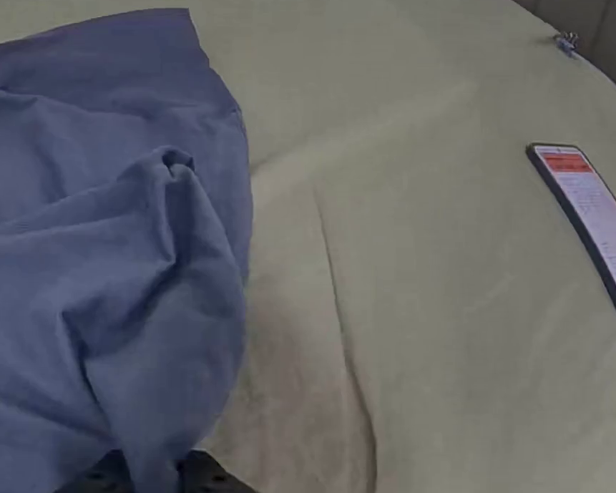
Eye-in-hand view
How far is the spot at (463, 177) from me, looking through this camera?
0.281m

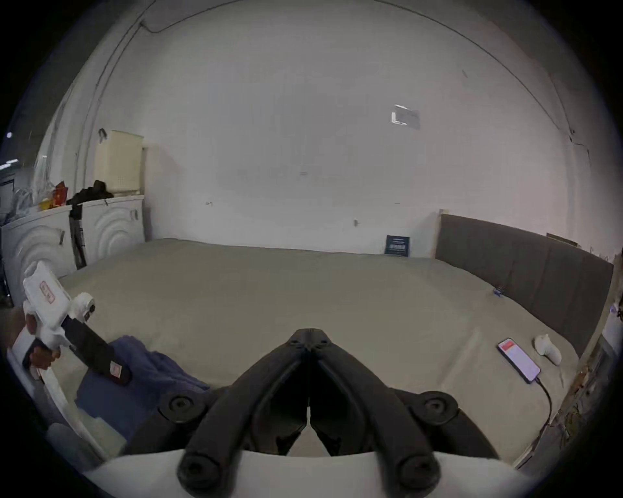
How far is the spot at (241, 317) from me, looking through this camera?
0.414m

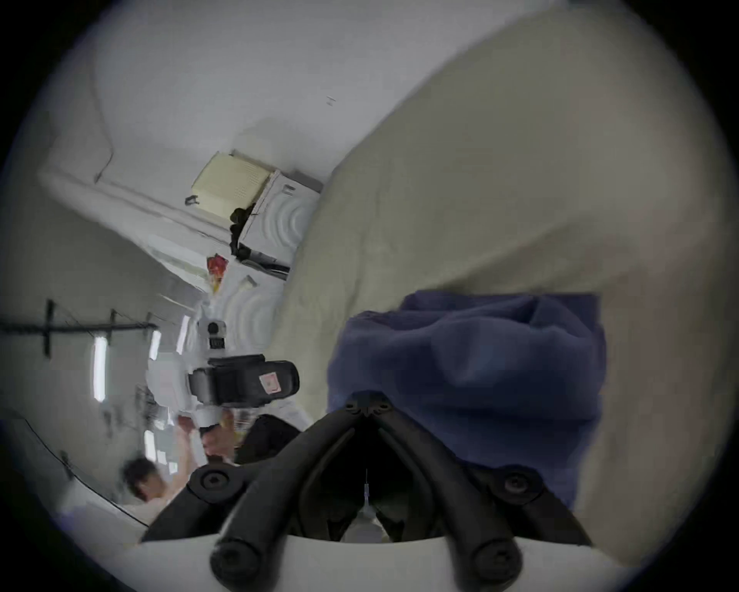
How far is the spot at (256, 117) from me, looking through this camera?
0.841m

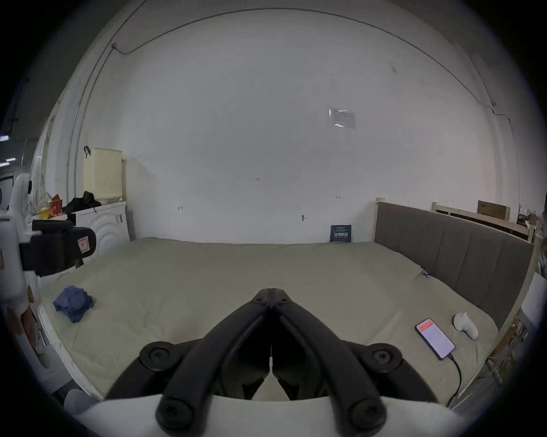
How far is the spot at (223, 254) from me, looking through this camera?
0.950m

